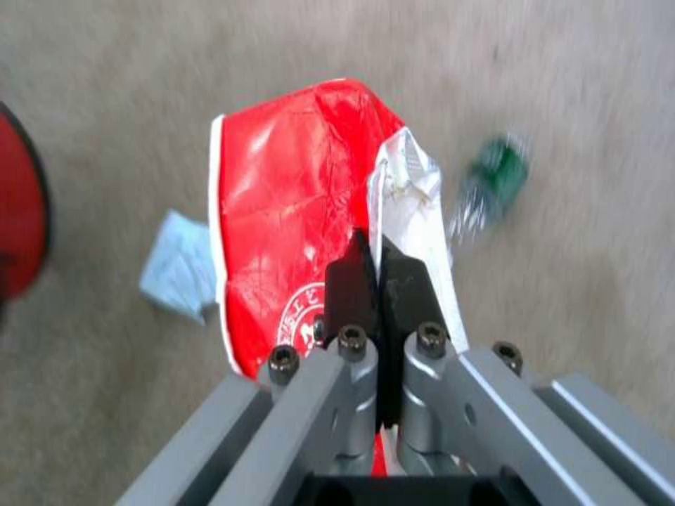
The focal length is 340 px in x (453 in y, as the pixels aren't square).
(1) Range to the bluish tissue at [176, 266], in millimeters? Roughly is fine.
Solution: 415 millimetres
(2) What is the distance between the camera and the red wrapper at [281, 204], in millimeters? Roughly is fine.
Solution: 152 millimetres
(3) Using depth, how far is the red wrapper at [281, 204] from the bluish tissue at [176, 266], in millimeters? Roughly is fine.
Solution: 314 millimetres
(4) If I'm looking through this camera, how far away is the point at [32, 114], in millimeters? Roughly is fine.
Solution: 491 millimetres
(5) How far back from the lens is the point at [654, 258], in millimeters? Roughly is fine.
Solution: 424 millimetres
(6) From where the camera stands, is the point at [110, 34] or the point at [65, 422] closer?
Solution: The point at [65, 422]
